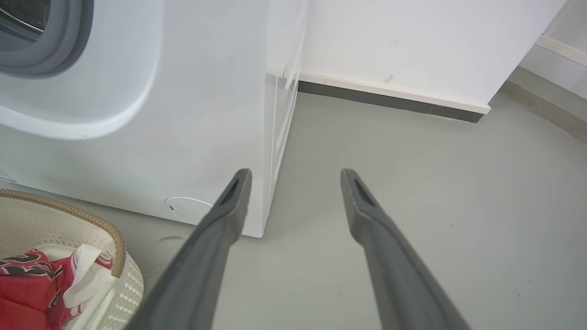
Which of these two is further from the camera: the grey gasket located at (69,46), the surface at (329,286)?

surface at (329,286)

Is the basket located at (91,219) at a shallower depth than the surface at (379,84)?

yes

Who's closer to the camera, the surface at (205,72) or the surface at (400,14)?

surface at (205,72)

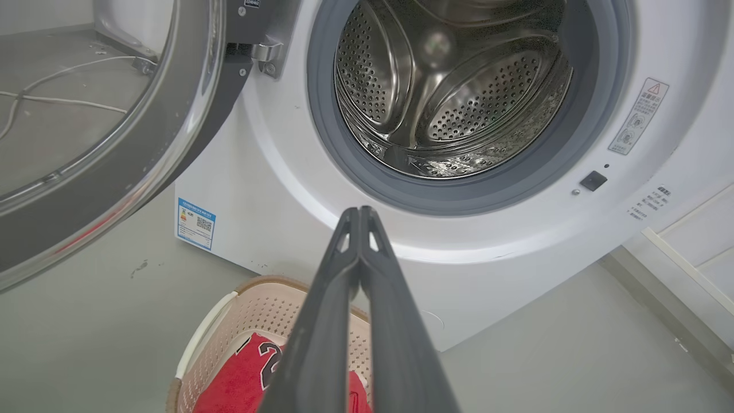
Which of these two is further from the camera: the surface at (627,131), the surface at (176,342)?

surface at (176,342)

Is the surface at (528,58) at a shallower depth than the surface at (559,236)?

no

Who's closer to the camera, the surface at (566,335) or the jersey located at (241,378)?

jersey located at (241,378)

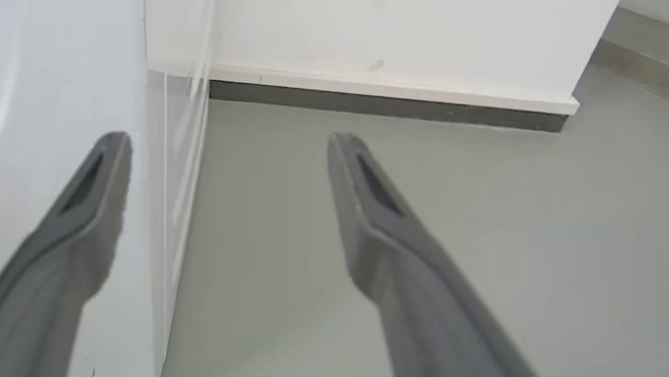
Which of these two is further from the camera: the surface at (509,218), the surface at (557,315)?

surface at (509,218)

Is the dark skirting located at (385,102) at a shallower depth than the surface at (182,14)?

no

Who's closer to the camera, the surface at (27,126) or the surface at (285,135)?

surface at (27,126)

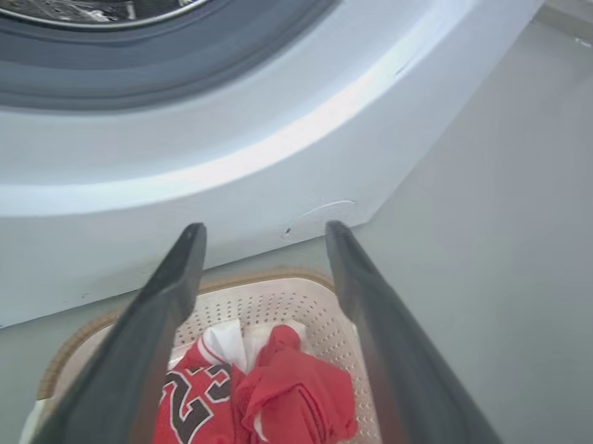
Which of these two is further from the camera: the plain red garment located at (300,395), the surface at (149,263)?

surface at (149,263)

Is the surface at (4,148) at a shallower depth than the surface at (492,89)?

yes

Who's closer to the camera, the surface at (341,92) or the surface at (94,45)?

surface at (94,45)

